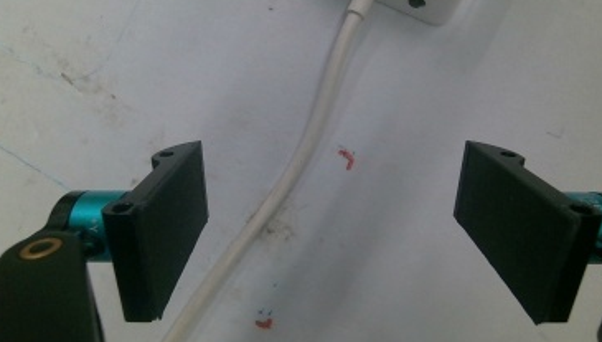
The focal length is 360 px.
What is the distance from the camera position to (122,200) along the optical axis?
76 mm

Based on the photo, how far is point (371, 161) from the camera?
0.607 ft

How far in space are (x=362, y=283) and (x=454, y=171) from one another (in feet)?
0.240

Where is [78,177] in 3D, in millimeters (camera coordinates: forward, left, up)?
(207, 130, -4)

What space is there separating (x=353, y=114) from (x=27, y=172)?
195 mm

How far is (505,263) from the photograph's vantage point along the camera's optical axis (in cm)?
9.0

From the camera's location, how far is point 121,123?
8.07 inches

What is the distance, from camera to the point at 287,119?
0.629 feet

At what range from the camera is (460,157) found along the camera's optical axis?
0.588ft

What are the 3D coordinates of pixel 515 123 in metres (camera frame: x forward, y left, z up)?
(0.176, -0.106, 0.024)

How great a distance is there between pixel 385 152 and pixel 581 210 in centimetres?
11.5

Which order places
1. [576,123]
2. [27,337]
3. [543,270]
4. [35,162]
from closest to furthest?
1. [27,337]
2. [543,270]
3. [576,123]
4. [35,162]

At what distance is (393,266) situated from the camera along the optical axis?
0.181m

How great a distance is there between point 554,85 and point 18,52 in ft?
0.997

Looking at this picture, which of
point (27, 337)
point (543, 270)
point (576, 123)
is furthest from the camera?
point (576, 123)

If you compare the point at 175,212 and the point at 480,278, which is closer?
the point at 175,212

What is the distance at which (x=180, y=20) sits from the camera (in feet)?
0.664

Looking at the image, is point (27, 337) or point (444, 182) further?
point (444, 182)

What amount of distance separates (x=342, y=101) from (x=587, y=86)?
4.71 inches

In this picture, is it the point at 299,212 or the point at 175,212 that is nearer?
the point at 175,212

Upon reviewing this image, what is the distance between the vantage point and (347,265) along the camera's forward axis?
18.4cm

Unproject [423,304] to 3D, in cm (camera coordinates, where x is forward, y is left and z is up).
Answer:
(17.9, -6.0, -6.6)
